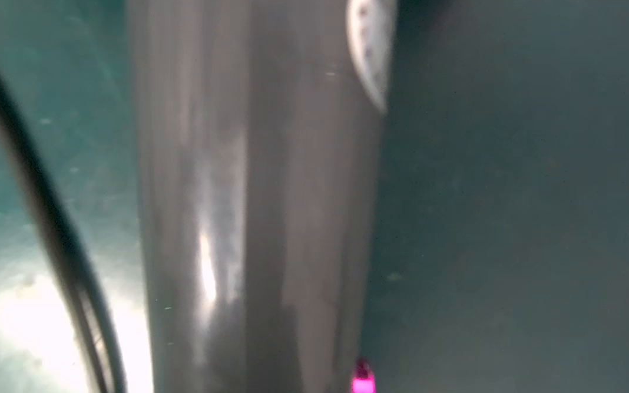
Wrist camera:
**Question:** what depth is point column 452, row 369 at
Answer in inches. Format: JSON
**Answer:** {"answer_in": 4.3}

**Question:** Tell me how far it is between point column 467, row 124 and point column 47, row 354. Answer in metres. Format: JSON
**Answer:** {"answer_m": 0.125}

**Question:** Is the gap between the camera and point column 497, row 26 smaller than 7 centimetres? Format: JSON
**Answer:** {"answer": false}

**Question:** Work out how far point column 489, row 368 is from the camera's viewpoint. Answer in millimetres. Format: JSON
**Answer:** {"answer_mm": 109}

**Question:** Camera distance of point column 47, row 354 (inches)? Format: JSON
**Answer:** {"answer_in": 4.0}

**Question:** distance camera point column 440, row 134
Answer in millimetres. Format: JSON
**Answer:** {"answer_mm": 100}

